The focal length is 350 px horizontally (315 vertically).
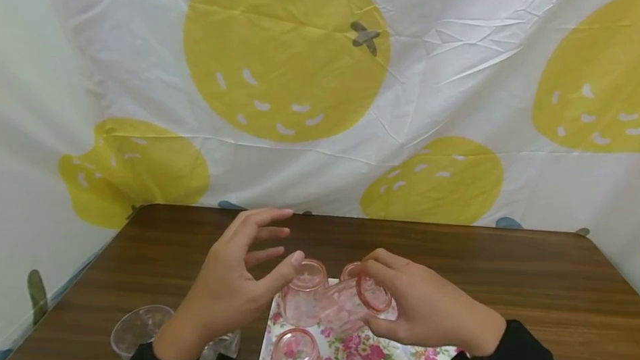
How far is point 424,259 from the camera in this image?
0.645 metres

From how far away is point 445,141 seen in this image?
625mm

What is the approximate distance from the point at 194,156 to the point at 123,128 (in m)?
0.128

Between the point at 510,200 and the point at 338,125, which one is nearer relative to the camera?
the point at 338,125

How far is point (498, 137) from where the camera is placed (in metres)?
0.662

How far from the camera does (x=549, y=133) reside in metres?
0.651

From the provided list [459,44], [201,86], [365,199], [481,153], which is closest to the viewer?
[459,44]

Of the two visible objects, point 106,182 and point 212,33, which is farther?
point 106,182

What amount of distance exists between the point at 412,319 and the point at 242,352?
0.272 metres

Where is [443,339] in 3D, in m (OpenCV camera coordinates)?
(0.123, 0.175, 0.343)

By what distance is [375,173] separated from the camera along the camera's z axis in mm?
674

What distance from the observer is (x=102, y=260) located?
641mm

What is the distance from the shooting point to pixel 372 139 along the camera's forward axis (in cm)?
62.2

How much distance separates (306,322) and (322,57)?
1.504 ft

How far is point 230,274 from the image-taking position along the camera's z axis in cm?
32.6

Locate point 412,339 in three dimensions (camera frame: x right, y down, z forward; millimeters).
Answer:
(96, 182, 357)

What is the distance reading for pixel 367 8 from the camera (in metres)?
0.489

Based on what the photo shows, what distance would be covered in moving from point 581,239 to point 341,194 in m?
0.548

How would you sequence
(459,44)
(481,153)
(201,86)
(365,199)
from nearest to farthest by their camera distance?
(459,44) → (201,86) → (481,153) → (365,199)

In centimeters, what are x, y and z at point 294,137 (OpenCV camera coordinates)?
(-4.6, -8.8, 65.3)

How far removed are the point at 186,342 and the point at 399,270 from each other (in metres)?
0.223

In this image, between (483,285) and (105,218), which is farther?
(105,218)

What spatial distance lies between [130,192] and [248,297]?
0.517m
